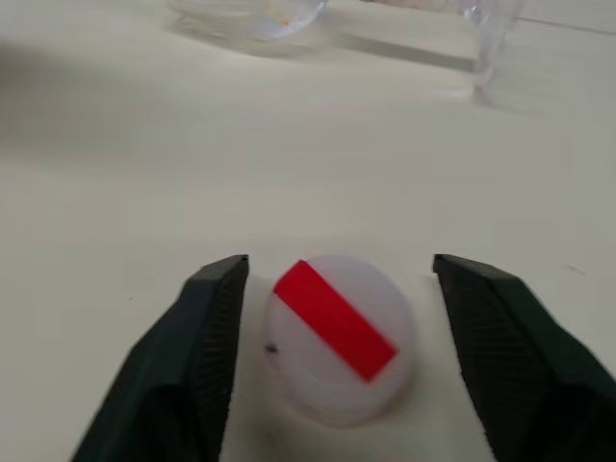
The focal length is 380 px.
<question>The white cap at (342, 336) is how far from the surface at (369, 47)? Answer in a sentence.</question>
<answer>From the surface at (369, 47) to the white cap at (342, 336) it is 18.3 centimeters.</answer>
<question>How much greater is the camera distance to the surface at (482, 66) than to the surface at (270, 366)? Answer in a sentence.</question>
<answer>The distance from the camera to the surface at (482, 66) exceeds that to the surface at (270, 366) by 11.8 centimeters.</answer>
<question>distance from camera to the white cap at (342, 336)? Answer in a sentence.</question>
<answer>The white cap at (342, 336) appears at a camera distance of 8.5 centimeters.</answer>
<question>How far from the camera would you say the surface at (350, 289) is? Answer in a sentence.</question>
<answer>Judging by eye, the surface at (350, 289) is 8.9 centimeters from the camera.</answer>
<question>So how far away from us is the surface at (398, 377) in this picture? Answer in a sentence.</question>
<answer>The surface at (398, 377) appears at a camera distance of 8.3 centimeters.</answer>
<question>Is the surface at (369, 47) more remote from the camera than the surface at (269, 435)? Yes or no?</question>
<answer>yes</answer>
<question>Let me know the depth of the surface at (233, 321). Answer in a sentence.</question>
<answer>In camera coordinates, the surface at (233, 321) has a depth of 8.1 centimeters.</answer>
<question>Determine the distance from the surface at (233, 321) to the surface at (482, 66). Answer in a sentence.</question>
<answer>The vector from the surface at (233, 321) to the surface at (482, 66) has a length of 20.2 centimeters.</answer>
